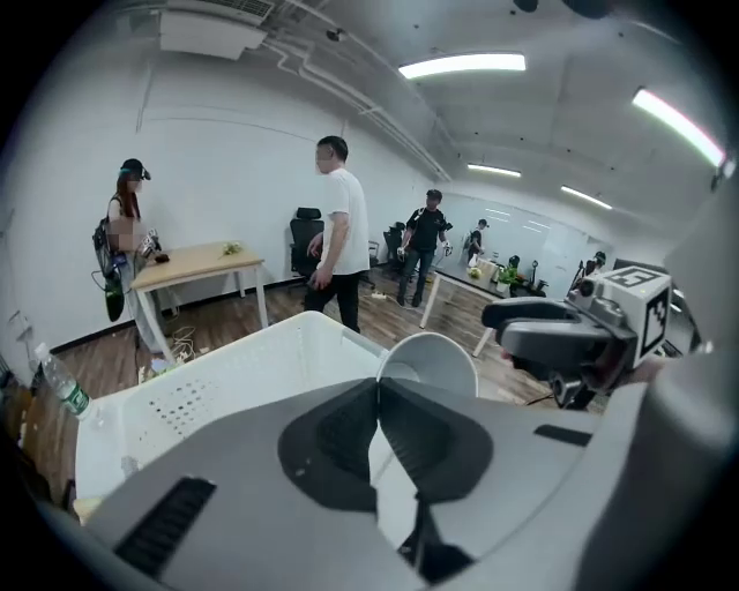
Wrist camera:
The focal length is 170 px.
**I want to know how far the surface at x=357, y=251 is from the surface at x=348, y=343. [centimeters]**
I get 91.0 cm.

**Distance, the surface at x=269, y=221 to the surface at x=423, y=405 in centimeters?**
Roughly 256.8 cm.

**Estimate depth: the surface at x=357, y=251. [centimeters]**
Roughly 112.8 cm.

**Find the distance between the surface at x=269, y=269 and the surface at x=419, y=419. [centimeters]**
Estimated: 266.2 cm.

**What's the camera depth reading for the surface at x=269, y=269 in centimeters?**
Looks like 223.7 cm.

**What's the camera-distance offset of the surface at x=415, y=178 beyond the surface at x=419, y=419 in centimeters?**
The gap is 388.1 cm.

